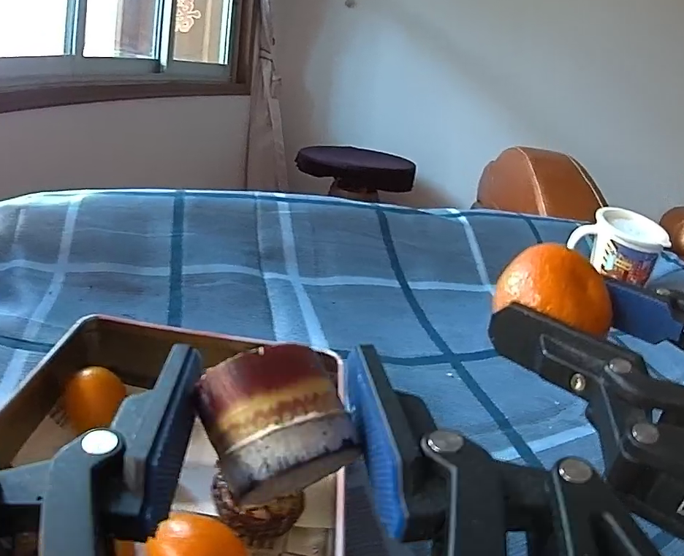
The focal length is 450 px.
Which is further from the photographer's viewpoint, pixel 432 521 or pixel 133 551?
pixel 133 551

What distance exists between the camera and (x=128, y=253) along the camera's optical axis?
351 mm

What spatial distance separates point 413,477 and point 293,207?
378 millimetres

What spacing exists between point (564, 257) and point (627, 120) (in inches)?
105.09

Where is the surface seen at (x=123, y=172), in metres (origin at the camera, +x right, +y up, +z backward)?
(-0.780, 0.374, -1.433)

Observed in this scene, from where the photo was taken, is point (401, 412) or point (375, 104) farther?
point (375, 104)

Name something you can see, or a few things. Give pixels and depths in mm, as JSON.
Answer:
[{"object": "striped ceramic cup", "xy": [276, 419], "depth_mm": 90}]

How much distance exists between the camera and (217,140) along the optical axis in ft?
6.72

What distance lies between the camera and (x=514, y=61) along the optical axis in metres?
2.14

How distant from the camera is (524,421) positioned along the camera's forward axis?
0.881 feet

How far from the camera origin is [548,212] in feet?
4.11

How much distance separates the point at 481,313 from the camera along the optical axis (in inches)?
15.73

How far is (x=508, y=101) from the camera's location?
2.24m

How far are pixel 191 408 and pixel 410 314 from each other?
295mm

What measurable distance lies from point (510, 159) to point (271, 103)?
132.2cm

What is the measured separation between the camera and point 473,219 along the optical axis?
495 millimetres

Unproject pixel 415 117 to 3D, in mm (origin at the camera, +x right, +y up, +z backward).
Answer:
(435, 894, -2392)
